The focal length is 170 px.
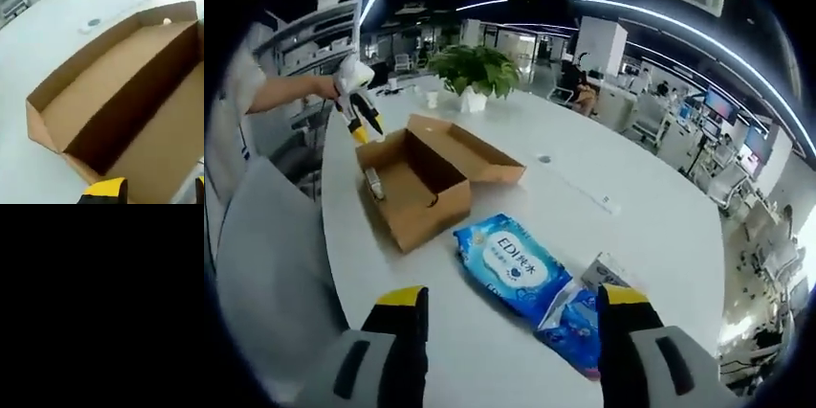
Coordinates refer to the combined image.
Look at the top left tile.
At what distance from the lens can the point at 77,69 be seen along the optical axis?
12.65 inches

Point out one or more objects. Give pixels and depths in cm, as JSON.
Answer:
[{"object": "open cardboard shoe box", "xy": [141, 114], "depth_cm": 25.2}]

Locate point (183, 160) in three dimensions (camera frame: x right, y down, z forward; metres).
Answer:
(0.110, 0.084, 0.203)

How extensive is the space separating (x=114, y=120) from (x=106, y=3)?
47.8 centimetres

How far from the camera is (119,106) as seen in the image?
208mm

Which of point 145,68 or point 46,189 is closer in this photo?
point 145,68

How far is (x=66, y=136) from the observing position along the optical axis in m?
0.19

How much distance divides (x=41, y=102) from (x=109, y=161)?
0.529ft

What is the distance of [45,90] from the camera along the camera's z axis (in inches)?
11.76

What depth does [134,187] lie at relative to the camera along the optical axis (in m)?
0.21

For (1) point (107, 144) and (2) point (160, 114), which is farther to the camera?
(2) point (160, 114)

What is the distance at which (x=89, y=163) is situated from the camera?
0.697 feet

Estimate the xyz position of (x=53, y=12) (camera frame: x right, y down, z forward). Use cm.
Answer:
(-23.0, -35.4, 60.6)

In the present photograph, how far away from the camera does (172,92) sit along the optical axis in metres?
0.27

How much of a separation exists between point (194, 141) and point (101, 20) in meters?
0.41

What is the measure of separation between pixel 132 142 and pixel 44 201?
18.4cm

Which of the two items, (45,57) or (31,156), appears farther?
(45,57)

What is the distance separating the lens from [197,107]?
23.7 centimetres
